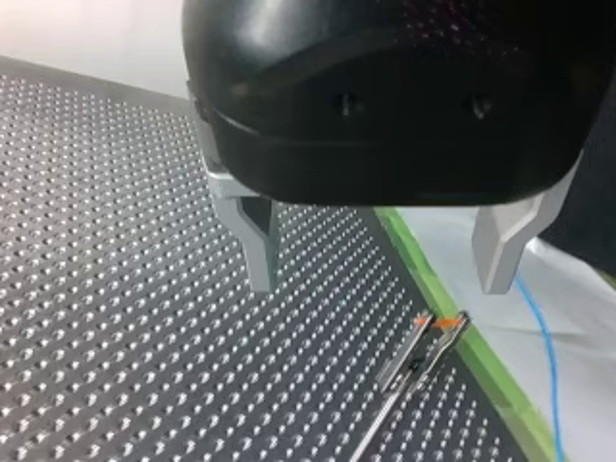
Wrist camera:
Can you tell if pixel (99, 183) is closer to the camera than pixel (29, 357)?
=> nope
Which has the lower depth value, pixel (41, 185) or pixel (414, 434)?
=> pixel (414, 434)
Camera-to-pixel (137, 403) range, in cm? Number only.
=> 40.7
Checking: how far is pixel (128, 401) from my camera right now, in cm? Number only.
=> 40.5
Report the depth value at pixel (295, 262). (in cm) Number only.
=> 62.1
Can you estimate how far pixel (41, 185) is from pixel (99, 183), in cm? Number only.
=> 5.6
